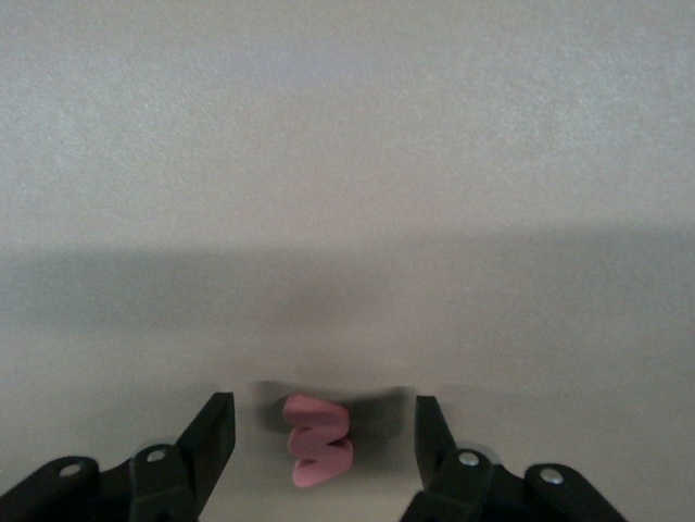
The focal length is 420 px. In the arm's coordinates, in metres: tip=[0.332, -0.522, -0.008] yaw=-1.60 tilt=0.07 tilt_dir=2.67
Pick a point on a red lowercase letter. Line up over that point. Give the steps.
Red lowercase letter: pixel (317, 440)
Going straight down, the gripper lands at: (324, 424)
Offset right in the image ≈ -0.002 m
Offset up in the image ≈ -0.003 m
Image right, in the arm's axes = (cos(yaw), sin(yaw)) = (cos(-1.60), sin(-1.60)) = (-0.029, -1.000)
Image up, in the arm's axes = (-sin(yaw), cos(yaw)) = (1.000, -0.029)
Move = offset right × image right + offset up × image up = -0.002 × (-0.029, -1.000) + (-0.003) × (1.000, -0.029) = (-0.003, 0.002) m
Goal = tip + move = (0.332, -0.522) + (-0.003, 0.002) = (0.329, -0.520) m
Distance to move = √((-0.003)² + 0.002²) = 0.004 m
Lined up to begin with (within 0.02 m)? 0.004 < 0.02, so yes
